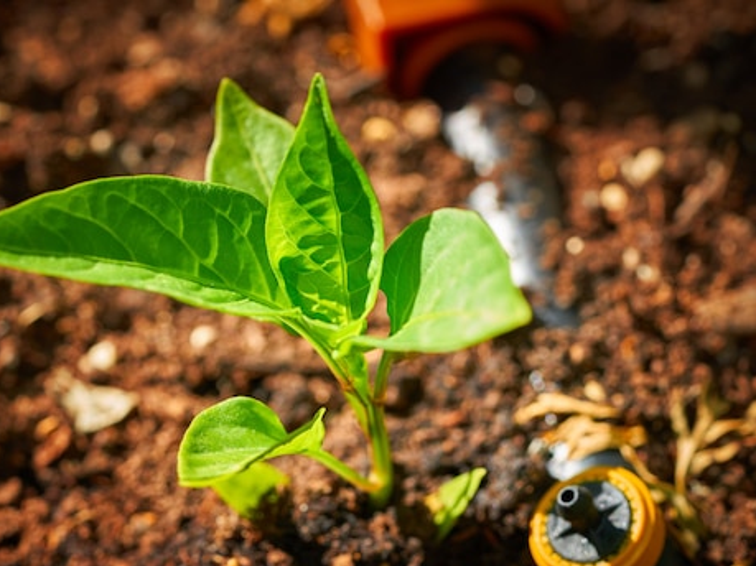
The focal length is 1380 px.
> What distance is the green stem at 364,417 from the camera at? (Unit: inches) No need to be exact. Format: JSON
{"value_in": 10}
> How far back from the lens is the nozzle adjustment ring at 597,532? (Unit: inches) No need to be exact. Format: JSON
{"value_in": 10}
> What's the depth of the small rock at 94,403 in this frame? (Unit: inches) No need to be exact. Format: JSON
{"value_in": 12}
